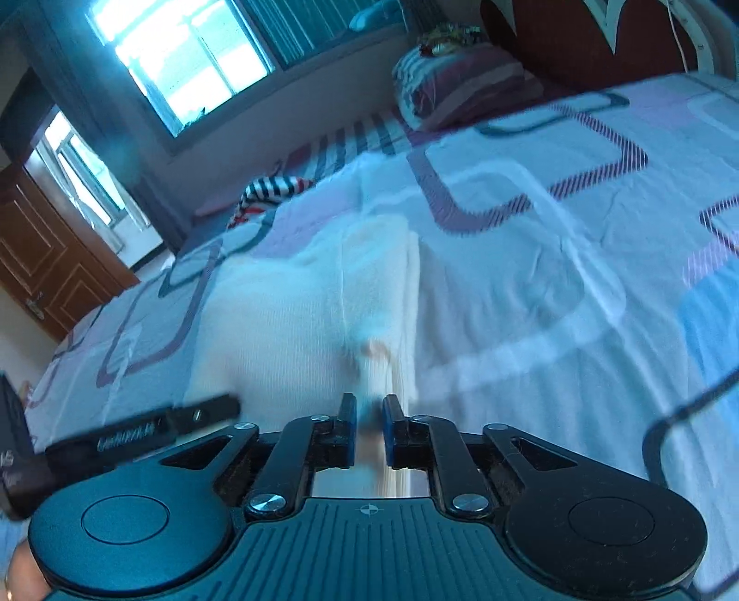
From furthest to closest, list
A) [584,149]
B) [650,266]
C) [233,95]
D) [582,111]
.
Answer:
[233,95] → [582,111] → [584,149] → [650,266]

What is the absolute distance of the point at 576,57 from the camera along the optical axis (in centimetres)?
77.7

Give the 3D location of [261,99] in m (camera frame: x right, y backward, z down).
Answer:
(-0.603, -1.575, -1.226)

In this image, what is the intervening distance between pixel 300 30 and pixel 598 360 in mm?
2426

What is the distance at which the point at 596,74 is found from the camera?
72.9cm

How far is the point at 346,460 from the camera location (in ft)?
0.30

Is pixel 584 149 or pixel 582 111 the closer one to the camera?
pixel 584 149

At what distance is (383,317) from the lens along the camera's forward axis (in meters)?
0.20

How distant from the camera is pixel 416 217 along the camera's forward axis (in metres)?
0.32

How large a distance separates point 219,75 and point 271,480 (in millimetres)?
2509

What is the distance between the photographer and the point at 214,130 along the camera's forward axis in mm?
1657

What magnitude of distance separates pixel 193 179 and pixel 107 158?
0.62 m

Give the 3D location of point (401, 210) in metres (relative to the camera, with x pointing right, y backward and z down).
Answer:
(0.033, -0.343, -0.113)

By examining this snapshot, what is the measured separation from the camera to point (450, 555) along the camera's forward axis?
0.143 ft

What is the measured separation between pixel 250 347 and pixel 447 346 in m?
0.13

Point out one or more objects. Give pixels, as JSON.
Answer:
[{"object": "window", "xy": [185, 51]}]

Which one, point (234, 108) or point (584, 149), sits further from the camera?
point (234, 108)

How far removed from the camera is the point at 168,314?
441 millimetres
